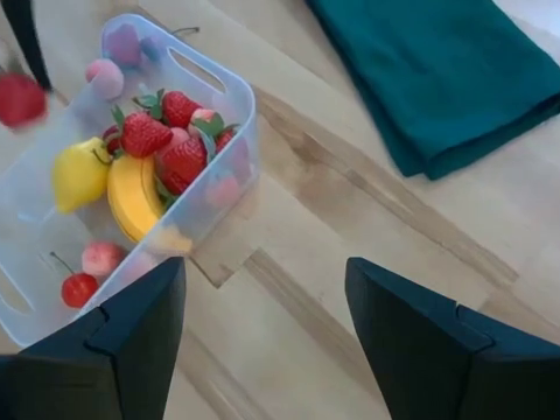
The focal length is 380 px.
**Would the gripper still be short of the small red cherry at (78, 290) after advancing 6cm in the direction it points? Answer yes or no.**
Yes.

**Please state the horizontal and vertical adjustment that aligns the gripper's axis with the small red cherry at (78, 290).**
Move 12.6cm to the left and 9.3cm down.

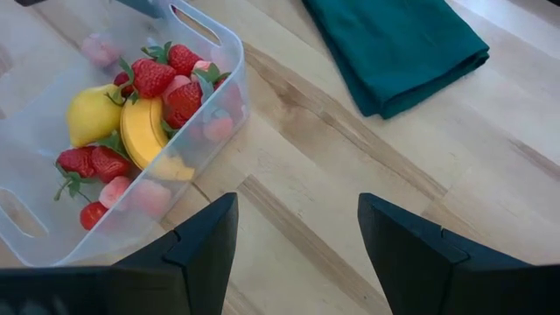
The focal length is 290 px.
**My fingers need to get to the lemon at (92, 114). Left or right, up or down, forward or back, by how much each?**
To get to the lemon at (92, 114): 17.1cm to the left, 0.4cm up and 14.4cm forward.

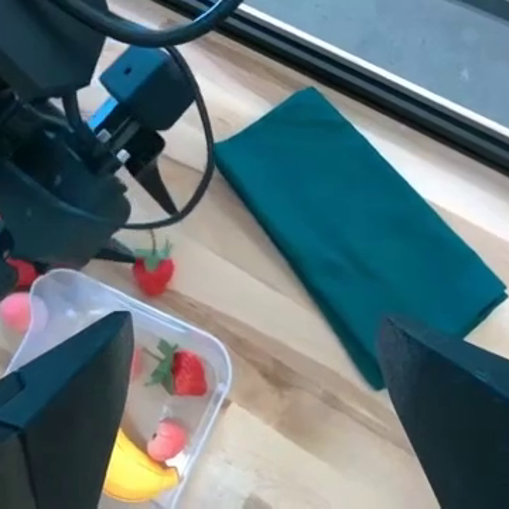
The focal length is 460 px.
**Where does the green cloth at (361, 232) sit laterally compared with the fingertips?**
About 9.7cm to the right.

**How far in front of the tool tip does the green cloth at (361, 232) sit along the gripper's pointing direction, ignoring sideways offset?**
Something like 25.2cm.

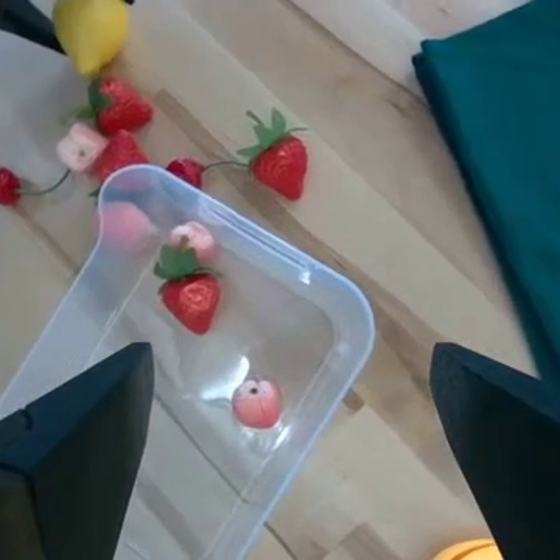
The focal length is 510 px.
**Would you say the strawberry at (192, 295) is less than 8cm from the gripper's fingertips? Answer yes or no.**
No.

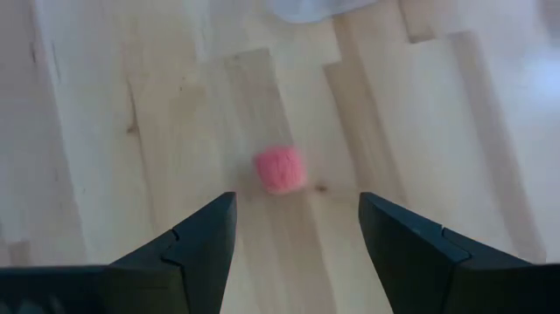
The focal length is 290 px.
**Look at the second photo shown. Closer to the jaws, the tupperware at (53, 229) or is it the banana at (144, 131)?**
The banana — that one's closer.

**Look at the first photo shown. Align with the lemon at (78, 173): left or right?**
Left.

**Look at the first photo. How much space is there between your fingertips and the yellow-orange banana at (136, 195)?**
I estimate 18.5cm.

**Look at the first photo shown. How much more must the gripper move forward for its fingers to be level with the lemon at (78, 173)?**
17.9cm from the fingertips.

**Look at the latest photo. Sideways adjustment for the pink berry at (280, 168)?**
1.0cm to the left, more or less.

